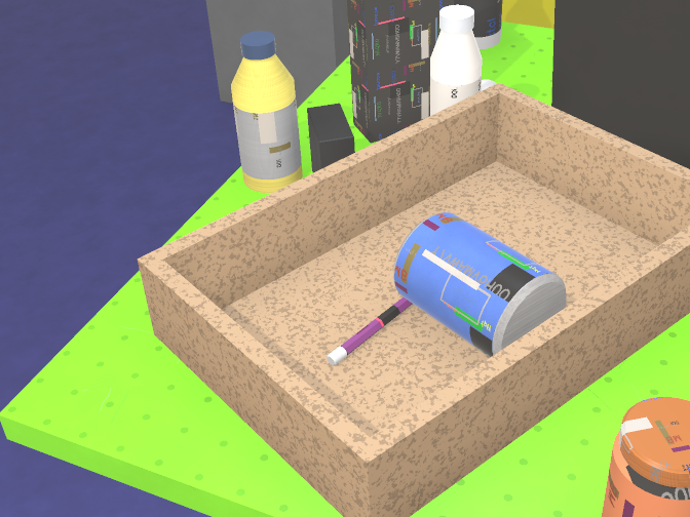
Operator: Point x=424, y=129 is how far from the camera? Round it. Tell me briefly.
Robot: The depth is 86 cm.
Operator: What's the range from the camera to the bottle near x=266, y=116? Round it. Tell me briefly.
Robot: 88 cm from the camera.
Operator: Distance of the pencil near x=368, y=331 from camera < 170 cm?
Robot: yes
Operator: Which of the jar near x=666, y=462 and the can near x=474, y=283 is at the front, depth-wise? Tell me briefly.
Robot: The jar is the nearer one.
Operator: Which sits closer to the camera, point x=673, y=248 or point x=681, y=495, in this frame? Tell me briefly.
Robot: Point x=681, y=495 is closest.
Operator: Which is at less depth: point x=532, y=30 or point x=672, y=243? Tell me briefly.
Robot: It looks like point x=672, y=243 is nearer.
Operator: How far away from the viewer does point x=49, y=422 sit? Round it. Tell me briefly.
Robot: 72 cm or so.
